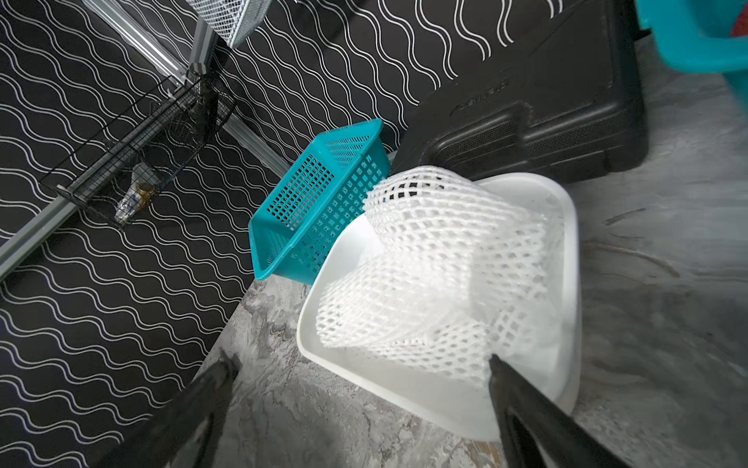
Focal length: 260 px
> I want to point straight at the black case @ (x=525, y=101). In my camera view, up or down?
up
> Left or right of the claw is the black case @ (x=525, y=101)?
right
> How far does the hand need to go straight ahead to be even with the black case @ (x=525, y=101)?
19.1 cm
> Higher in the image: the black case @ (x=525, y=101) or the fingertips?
the black case @ (x=525, y=101)
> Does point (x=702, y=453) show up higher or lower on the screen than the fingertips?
lower
